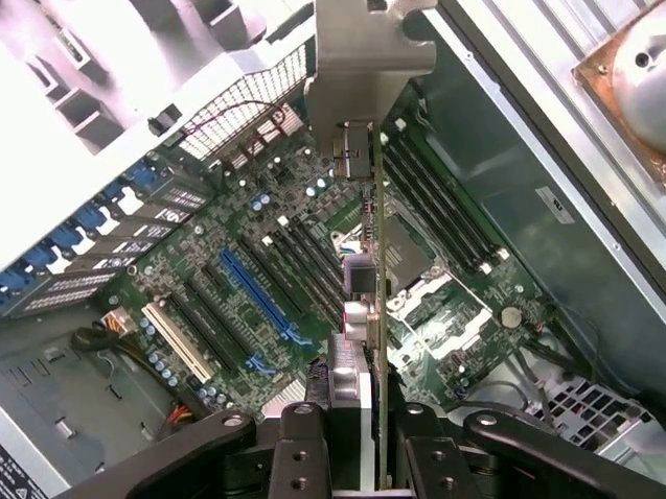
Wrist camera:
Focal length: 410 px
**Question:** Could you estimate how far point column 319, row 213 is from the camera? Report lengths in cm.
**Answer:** 37.4

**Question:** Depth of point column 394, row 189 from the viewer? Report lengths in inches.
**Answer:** 14.9

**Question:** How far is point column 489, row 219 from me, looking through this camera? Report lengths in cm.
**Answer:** 37.6

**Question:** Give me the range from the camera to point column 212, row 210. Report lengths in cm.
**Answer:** 37.4

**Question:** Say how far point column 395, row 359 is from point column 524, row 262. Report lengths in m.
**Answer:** 0.148

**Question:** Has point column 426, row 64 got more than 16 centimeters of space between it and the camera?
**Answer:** no

